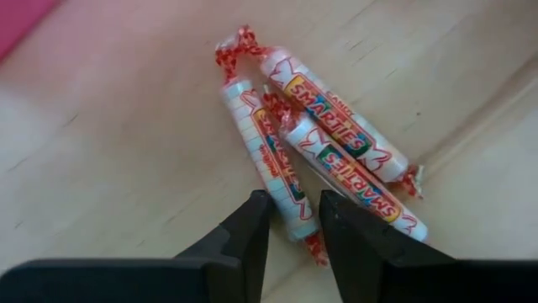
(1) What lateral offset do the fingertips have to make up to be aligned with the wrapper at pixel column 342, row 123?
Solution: Should be 15 mm to the right.
